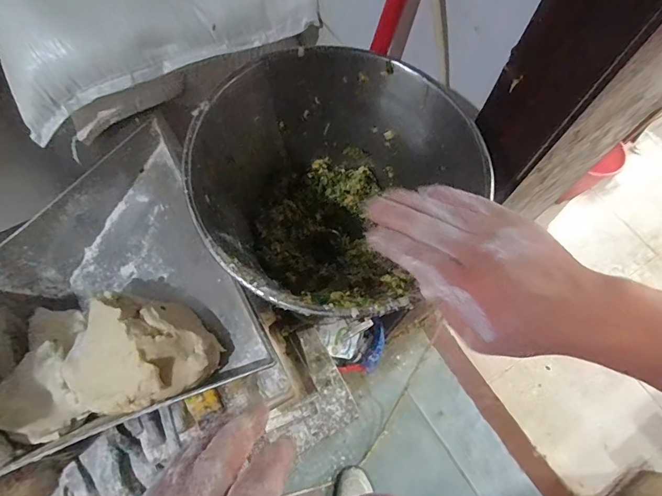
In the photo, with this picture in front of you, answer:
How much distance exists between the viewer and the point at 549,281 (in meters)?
0.248

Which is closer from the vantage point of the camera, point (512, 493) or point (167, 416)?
point (167, 416)

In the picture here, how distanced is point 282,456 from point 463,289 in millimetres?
140

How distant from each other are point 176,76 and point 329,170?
0.353m

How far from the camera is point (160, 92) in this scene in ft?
2.054

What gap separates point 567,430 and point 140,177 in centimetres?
158.4

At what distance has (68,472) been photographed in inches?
22.07

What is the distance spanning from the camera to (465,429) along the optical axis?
48.17 inches

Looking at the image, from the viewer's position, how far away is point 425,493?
1.145 m

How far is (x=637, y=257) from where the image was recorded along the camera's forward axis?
1.546 metres

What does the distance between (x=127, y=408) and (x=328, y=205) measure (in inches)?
10.74

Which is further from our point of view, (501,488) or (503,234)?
(501,488)

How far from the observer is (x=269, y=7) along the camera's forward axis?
1.881 feet

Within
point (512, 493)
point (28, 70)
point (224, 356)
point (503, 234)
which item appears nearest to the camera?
point (503, 234)

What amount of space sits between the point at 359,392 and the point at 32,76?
1077mm

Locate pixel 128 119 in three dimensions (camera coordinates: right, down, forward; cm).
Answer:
(-31.3, -19.9, 62.4)

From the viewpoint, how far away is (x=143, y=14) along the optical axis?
1.711 ft

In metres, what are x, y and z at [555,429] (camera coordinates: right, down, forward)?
(0.787, 0.635, 1.411)

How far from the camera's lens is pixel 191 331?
0.361m

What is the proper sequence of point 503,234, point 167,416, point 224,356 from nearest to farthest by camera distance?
point 503,234 < point 224,356 < point 167,416

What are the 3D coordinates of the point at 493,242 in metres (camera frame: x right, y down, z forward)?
(0.102, -0.003, 0.253)

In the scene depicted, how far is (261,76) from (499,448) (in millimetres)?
1270
